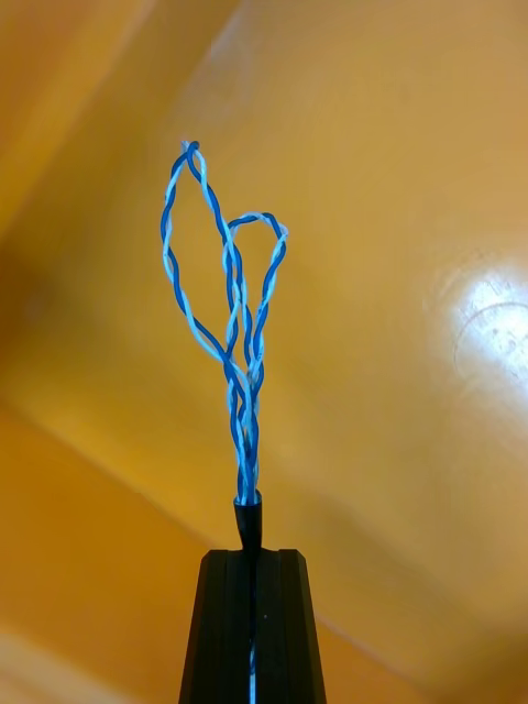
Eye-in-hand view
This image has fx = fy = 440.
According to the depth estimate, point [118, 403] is 160 mm from the camera.
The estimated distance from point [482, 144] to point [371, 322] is 62 mm.
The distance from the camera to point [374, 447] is 163 mm.
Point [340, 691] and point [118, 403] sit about 146 mm from each other.
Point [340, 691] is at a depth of 173 mm.
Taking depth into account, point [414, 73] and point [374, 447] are 122 mm apart.
